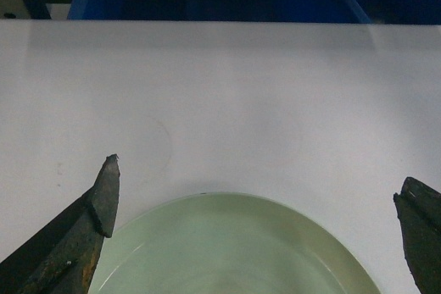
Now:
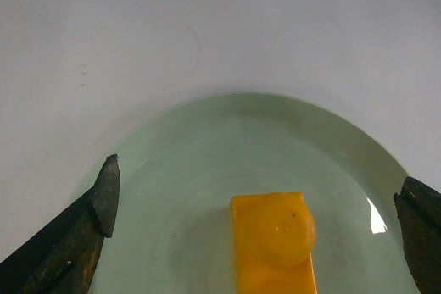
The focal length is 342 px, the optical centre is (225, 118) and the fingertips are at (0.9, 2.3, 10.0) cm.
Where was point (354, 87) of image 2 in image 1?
[312, 180]
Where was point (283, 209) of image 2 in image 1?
out of view
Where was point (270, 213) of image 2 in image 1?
out of view
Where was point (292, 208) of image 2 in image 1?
out of view
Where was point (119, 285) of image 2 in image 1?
out of view
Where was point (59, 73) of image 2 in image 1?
[35, 172]
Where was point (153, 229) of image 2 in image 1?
out of view
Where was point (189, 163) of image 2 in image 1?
[162, 265]
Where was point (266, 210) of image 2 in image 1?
out of view
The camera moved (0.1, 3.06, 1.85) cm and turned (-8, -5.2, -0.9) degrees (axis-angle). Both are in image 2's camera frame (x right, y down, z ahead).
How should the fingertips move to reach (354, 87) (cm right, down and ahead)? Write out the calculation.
In image 1: (312, 180)
Lens distortion: small
With the camera's turn undone = (312, 180) rotated by (8, 5.2, 0.9) degrees = (344, 134)
Shift in y = 134 - 87 = 47 px
Pixels from centre = 134 - 118 = 16 px
Depth = (focal length * move down - pixels from centre * move ahead) / shift = (342 * 3.06 - 16 * 1.85) / 47 = (1046.52 - 29.6) / 47 = 1016.92 / 47 = 21.6 cm
Right of the camera = (x - centre x) * depth / focal length = (354 - 225) * 21.6 / 342 = 8.1 cm
Down from the camera = (y - centre y) * depth / focal length = (87 - 118) * 21.6 / 342 = -2.0 cm
Offset = (right, down, depth) - fingertips = (8.1, -2.0, 21.6) - (0.9, 2.3, 10.0) = (7.2, -4.3, 11.6) cm
Between the fingers? no
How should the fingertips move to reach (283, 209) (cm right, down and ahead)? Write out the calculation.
In image 1: out of view, so can't triangulate
Depth by eye ≈ 12.3 cm
Right of the camera = (x - centre x) * depth / focal length = (283 - 225) * 12.3 / 342 = 2.1 cm
Down from the camera = (y - centre y) * depth / focal length = (209 - 118) * 12.3 / 342 = 3.3 cm
Offset = (right, down, depth) - fingertips = (2.1, 3.3, 12.3) - (0.9, 2.3, 10.0) = (1.2, 1.0, 2.3) cm
Between the fingers? no
